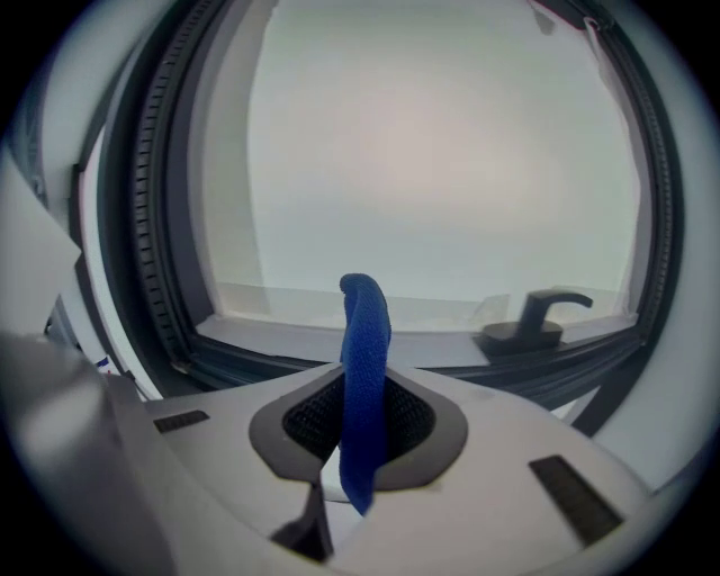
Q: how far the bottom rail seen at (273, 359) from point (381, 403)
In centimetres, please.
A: ~11.1 cm
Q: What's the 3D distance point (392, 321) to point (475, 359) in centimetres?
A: ~9.1 cm
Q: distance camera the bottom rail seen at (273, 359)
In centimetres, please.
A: ~13.9 cm
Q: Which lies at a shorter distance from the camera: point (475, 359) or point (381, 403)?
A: point (381, 403)
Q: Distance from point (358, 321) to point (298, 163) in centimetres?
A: ~15.6 cm
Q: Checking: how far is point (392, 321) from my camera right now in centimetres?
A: ~17.8 cm
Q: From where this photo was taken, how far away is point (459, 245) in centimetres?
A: ~14.8 cm
